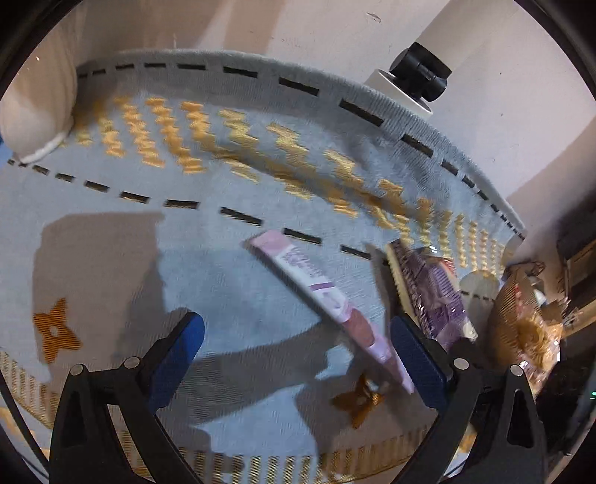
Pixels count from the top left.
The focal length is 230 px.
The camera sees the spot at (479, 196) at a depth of 0.165m.
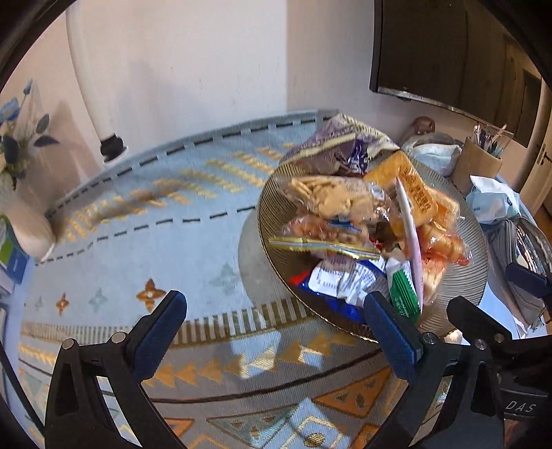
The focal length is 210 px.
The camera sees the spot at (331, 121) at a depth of 0.174m.
